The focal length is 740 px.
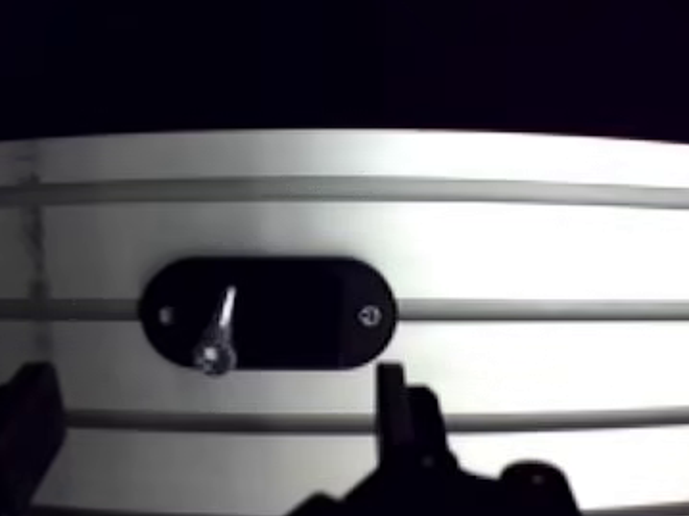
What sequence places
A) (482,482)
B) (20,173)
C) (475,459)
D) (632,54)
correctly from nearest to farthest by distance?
(482,482) → (20,173) → (475,459) → (632,54)

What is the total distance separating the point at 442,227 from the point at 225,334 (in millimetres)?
99

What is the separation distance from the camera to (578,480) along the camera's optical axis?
31.4cm

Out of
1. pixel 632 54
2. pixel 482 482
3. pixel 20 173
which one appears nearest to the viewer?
pixel 482 482

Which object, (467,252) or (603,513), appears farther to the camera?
(603,513)

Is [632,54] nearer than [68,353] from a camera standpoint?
No

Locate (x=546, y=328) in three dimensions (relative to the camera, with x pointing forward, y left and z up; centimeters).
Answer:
(30.4, -8.5, -3.0)

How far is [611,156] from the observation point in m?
0.29

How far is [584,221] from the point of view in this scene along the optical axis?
0.30 metres

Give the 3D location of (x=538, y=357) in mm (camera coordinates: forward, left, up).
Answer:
(305, -83, -42)

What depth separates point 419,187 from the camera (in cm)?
30.2

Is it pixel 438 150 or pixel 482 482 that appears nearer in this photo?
pixel 482 482

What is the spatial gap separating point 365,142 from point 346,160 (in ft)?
0.03

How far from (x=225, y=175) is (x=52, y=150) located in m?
0.08

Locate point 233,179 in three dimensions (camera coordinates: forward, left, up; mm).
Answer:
(298, 45, 32)

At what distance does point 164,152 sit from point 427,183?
10.8cm

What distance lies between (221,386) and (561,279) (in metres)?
0.15

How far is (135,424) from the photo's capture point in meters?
0.31

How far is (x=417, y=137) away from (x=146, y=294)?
0.13 meters

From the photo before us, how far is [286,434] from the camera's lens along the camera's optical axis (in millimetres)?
310

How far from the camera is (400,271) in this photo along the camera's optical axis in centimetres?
30.0

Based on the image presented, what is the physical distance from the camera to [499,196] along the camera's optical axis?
30.3 cm

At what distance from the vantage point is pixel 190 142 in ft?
0.96
